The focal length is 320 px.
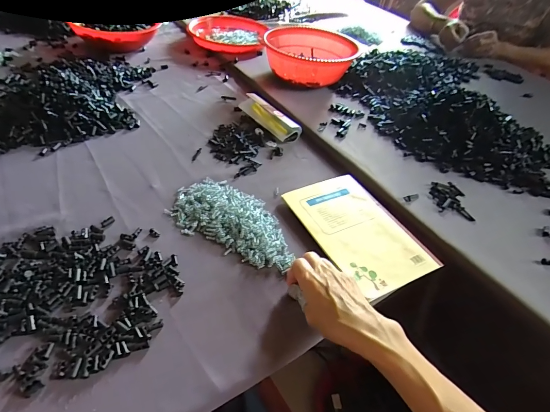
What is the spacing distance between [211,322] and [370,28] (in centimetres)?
130.8

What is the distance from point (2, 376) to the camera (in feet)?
0.972

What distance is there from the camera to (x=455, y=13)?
142.3 centimetres

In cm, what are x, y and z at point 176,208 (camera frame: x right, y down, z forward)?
(-15.3, 0.4, 48.7)

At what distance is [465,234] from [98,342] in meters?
0.525

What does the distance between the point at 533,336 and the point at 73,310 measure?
1.854 feet

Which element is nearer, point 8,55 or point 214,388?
point 214,388

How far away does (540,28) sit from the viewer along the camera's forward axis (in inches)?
49.66

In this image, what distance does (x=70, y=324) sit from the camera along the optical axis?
1.115ft

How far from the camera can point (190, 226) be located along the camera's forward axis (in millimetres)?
465

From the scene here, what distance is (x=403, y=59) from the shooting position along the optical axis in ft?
3.044

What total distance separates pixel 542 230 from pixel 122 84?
34.15 inches

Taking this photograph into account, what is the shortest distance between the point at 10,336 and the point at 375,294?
41.8 centimetres

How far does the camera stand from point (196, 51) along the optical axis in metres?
0.942

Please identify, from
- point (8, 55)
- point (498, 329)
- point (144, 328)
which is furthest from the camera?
point (8, 55)

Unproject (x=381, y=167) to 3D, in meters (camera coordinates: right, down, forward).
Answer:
(0.196, -0.072, 0.631)

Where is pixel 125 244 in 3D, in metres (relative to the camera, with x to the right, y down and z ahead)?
(-0.205, 0.053, 0.426)

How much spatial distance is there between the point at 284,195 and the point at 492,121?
1.553ft

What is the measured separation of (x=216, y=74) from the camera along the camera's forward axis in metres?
0.856

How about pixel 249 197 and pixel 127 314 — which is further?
pixel 249 197

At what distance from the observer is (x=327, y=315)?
0.342 meters

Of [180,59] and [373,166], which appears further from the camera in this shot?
[180,59]

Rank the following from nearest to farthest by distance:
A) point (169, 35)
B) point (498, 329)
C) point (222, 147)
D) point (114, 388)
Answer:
point (114, 388) → point (498, 329) → point (222, 147) → point (169, 35)
